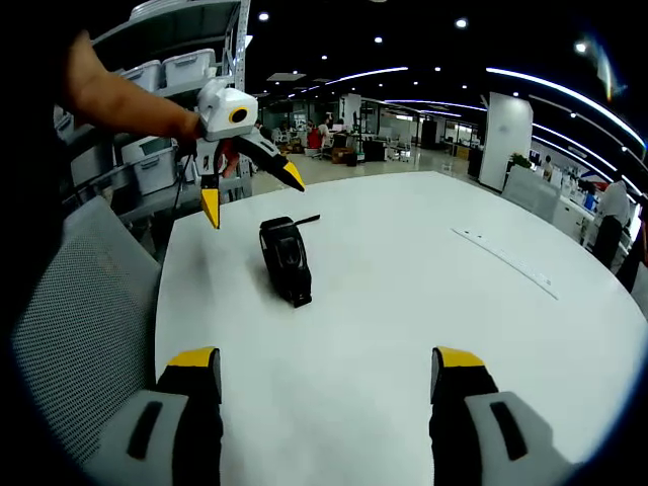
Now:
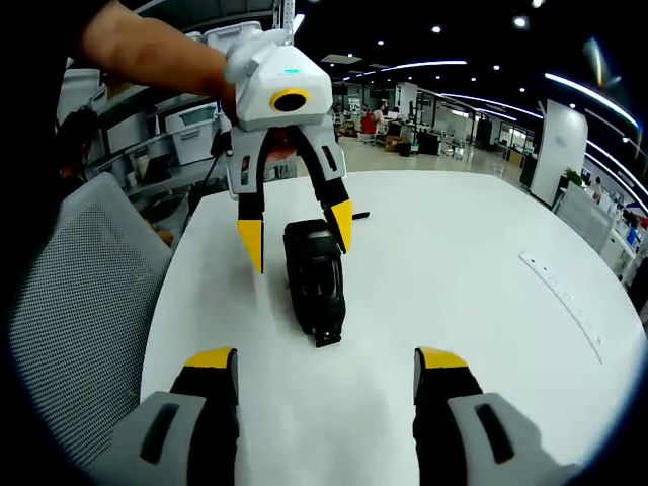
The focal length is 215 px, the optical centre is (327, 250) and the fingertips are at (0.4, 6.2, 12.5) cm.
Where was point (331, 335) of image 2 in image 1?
[304, 296]
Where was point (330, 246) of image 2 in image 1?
[295, 232]
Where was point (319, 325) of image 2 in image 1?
[294, 290]
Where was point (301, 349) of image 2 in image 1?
[283, 317]
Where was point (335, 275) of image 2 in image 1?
[300, 251]
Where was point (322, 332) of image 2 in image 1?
[297, 295]
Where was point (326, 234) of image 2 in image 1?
[290, 224]
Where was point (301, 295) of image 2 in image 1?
[278, 267]
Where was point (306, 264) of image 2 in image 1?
[279, 244]
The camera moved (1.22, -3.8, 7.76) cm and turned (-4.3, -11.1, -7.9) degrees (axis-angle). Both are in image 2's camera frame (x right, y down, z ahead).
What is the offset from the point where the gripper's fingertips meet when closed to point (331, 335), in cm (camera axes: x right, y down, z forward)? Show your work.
Match in image 1: (304, 296)
Lens distortion: small
Without the rotation = (304, 296) rotated by (4.3, 11.1, 7.9) degrees = (341, 279)
Parallax in y = 279 - 335 = -56 px
Pixels from centre = 279 - 250 = 29 px
Depth = (focal length * move down - pixels from centre * move ahead) / parallax = (215 * (-3.8) - 29 * 7.76) / (-56) = (-817 - 225.04) / (-56) = -1042.04 / (-56) = 18.6 cm
Right of the camera ≈ 0.4 cm
Down from the camera ≈ 7.8 cm
From the fingertips = (right, down, depth) - fingertips = (0.4, 7.8, 18.6) - (0.4, 6.2, 12.5) = (0.0, 1.6, 6.1) cm
Would the fingertips close on that exact spot? no
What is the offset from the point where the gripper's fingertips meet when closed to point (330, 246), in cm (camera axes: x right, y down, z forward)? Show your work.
Match in image 1: (295, 232)
Lens distortion: small
Without the rotation = (295, 232) rotated by (4.3, 11.1, 7.9) degrees = (341, 214)
Parallax in y = 214 - 246 = -32 px
Pixels from centre = 214 - 250 = -36 px
Depth = (focal length * move down - pixels from centre * move ahead) / parallax = (215 * (-3.8) - (-36) * 7.76) / (-32) = (-817 - (-279.36)) / (-32) = -537.64 / (-32) = 16.8 cm
Right of the camera = (x - centre x) * depth / focal length = (330 - 327) * 16.8 / 215 = 0.2 cm
Down from the camera = (y - centre y) * depth / focal length = (246 - 250) * 16.8 / 215 = -0.3 cm
From the fingertips = (right, down, depth) - fingertips = (0.2, -0.3, 16.8) - (0.4, 6.2, 12.5) = (-0.2, -6.5, 4.3) cm
Would the fingertips close on that exact spot? no
